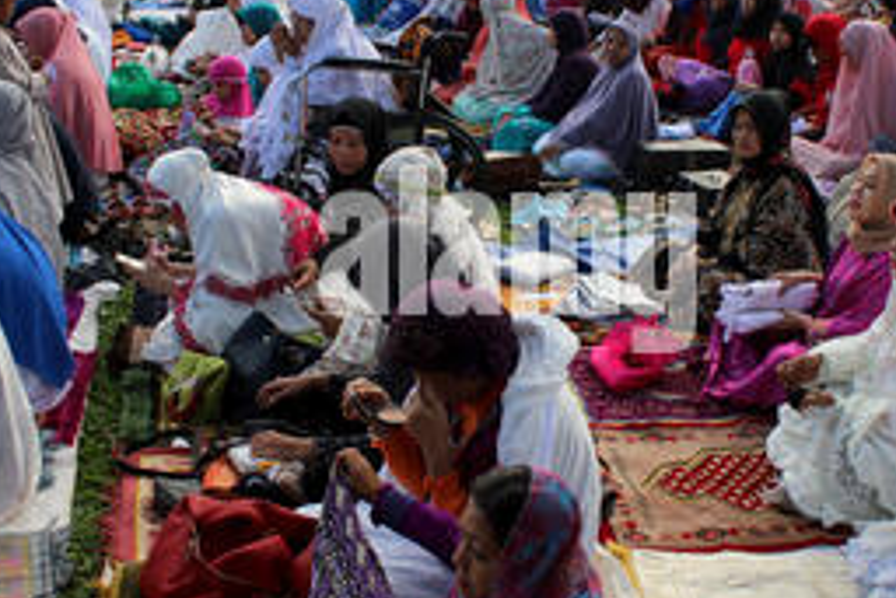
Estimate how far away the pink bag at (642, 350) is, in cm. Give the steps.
Edge pixels: (588, 354), (683, 354)
True size ≈ 34.9 cm
Size in pixels = 683 - 588 = 95 px
Focal length ≈ 1370 px
Distance = focal length · true size / size in pixels = 1370 · 34.9 / 95 = 503.3 cm
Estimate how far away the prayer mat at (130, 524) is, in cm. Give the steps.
Edge pixels: (129, 474), (126, 563)
True size ≈ 25.2 cm
Size in pixels = √((129 - 126)² + (563 - 474)²) = 89 px
Distance = focal length · true size / size in pixels = 1370 · 25.2 / 89 = 387.9 cm
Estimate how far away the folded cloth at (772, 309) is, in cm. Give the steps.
Edge pixels: (717, 309), (818, 298)
True size ≈ 35.8 cm
Size in pixels = √((818 - 717)² + (309 - 298)²) = 102 px
Distance = focal length · true size / size in pixels = 1370 · 35.8 / 102 = 480.8 cm
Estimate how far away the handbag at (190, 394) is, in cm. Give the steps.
Edge pixels: (194, 351), (194, 428)
True size ≈ 24.9 cm
Size in pixels = 428 - 351 = 77 px
Distance = focal length · true size / size in pixels = 1370 · 24.9 / 77 = 443.0 cm
